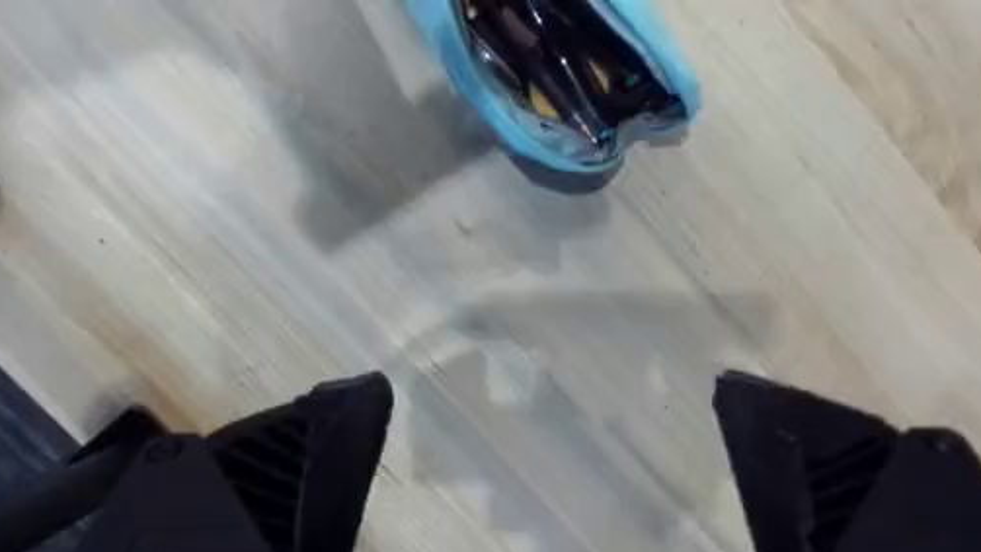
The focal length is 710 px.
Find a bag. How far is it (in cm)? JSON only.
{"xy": [550, 80], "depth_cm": 34.6}
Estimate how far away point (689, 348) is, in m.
0.407
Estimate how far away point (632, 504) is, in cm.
41.6
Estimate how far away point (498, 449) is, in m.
0.408
